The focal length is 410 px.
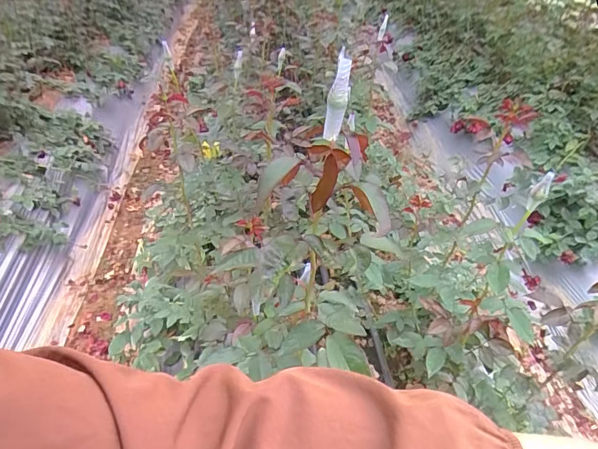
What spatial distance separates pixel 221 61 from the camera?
5.381ft

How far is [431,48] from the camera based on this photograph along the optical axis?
2.579 metres

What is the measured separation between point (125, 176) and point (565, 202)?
2.368 meters

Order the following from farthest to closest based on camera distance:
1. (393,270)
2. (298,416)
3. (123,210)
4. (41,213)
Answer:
1. (123,210)
2. (41,213)
3. (393,270)
4. (298,416)

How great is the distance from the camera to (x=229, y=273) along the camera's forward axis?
29.21 inches

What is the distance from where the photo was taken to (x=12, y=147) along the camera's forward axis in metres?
2.073

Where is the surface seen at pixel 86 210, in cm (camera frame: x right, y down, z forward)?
(-112.1, -7.3, 216.2)

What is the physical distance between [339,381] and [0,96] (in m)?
2.525

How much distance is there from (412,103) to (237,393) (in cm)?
255.7

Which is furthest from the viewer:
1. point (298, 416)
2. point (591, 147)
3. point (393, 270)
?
point (591, 147)

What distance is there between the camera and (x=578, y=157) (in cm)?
163.8

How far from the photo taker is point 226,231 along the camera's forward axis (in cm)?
85.6

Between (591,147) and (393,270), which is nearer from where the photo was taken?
(393,270)

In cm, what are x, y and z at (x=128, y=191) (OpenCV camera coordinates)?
(-99.5, -19.3, 238.6)

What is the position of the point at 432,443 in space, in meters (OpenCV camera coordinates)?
(0.069, 0.114, 0.214)

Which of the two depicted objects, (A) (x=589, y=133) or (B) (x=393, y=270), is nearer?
(B) (x=393, y=270)

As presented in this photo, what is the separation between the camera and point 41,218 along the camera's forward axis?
72.33 inches

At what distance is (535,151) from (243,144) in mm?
1253

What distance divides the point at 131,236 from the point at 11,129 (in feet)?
2.767

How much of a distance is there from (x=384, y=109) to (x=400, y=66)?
282mm

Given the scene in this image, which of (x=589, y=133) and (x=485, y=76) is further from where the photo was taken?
(x=485, y=76)

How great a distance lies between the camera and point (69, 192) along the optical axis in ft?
6.963

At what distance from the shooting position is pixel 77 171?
2.175m
